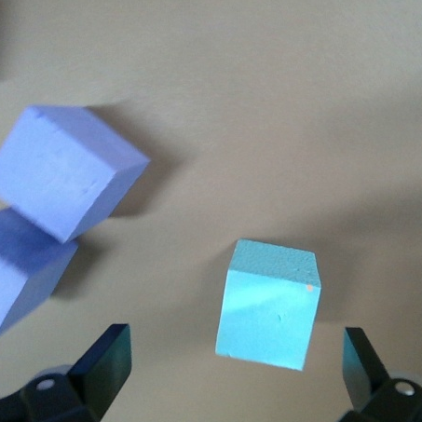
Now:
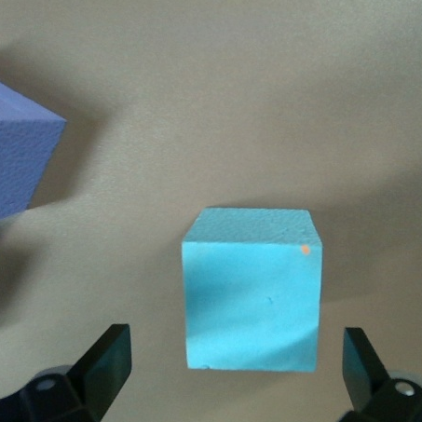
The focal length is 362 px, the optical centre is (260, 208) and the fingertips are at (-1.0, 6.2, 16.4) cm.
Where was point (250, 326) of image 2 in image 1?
[263, 333]
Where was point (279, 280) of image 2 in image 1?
[287, 305]
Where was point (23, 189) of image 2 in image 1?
[112, 206]
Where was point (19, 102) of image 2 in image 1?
[123, 148]
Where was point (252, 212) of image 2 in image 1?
[274, 249]
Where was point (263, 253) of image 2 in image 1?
[280, 286]
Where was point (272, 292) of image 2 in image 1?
[282, 312]
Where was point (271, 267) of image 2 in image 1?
[284, 296]
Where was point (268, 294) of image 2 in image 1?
[279, 314]
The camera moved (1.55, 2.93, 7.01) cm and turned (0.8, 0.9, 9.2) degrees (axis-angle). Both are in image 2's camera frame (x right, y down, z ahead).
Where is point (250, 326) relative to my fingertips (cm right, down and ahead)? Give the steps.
In image 1: (263, 333)
Lens distortion: small
Corrected for the turn = (263, 333) rotated by (-0.8, -0.9, -9.2) degrees = (278, 337)
Disparity in x = 278 - 250 = 28 px
Pixels from centre = 278 - 260 = 18 px
Depth = (focal length * move right - pixels from centre * move ahead) / disparity = (362 * 1.55 - 18 * 7.01) / 28 = (561.1 - 126.18) / 28 = 434.92 / 28 = 15.5 cm
Right of the camera = (x - centre x) * depth / focal length = (250 - 260) * 15.5 / 362 = -0.4 cm
Down from the camera = (y - centre y) * depth / focal length = (326 - 208) * 15.5 / 362 = 5.1 cm
From the fingertips = (right, down, depth) - fingertips = (-0.4, 5.1, 15.5) - (-1.0, 6.2, 16.4) = (0.6, -1.1, -0.9) cm
Would the fingertips close on that exact spot? maybe
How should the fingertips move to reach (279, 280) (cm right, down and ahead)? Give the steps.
In image 1: (287, 305)
Lens distortion: small
Corrected for the turn = (287, 305) rotated by (-0.8, -0.9, -9.2) degrees = (297, 305)
Disparity in y = 305 - 280 = 25 px
Pixels from centre = 305 - 208 = 97 px
Depth = (focal length * move down - pixels from centre * move ahead) / disparity = (362 * 2.93 - 97 * 7.01) / 25 = (1060.66 - 679.97) / 25 = 380.69 / 25 = 15.2 cm
Right of the camera = (x - centre x) * depth / focal length = (279 - 260) * 15.2 / 362 = 0.8 cm
Down from the camera = (y - centre y) * depth / focal length = (280 - 208) * 15.2 / 362 = 3.0 cm
From the fingertips = (right, down, depth) - fingertips = (0.8, 3.0, 15.2) - (-1.0, 6.2, 16.4) = (1.8, -3.2, -1.2) cm
Would the fingertips close on that exact spot? no
